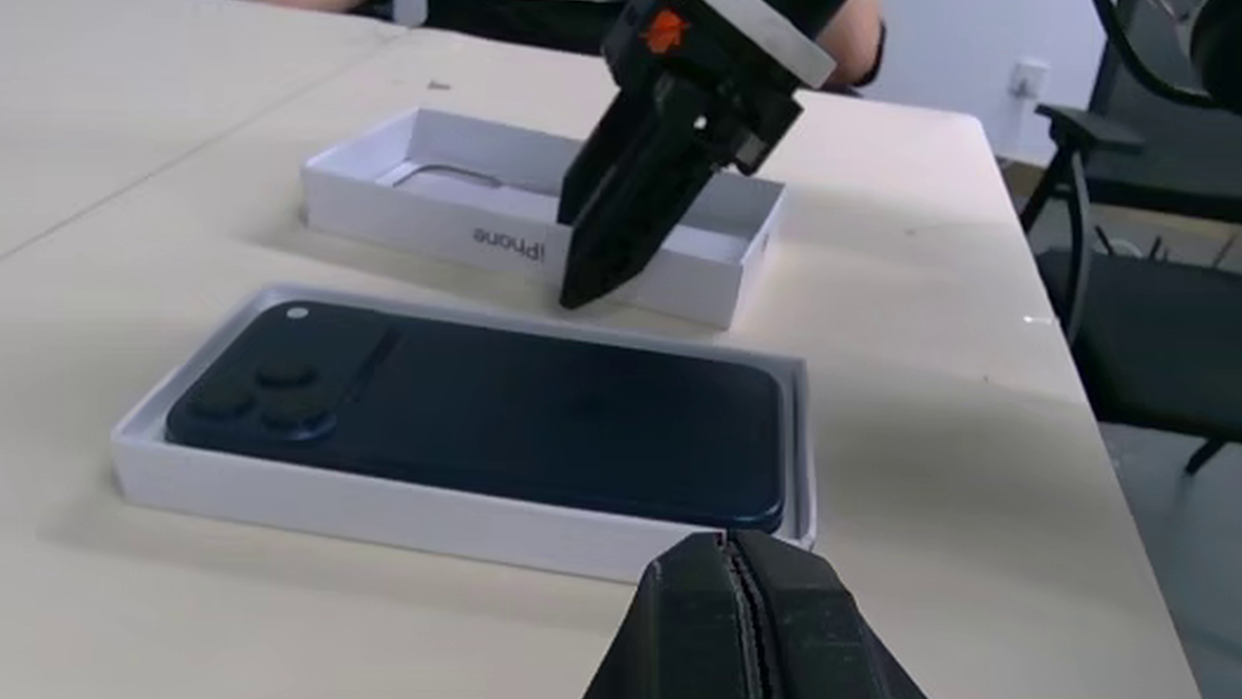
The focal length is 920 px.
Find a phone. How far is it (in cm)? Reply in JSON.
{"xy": [384, 420], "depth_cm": 22.9}
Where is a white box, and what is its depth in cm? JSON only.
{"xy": [163, 476], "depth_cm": 21.9}
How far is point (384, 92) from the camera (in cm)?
50.4
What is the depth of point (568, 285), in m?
0.317
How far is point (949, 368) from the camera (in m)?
0.332
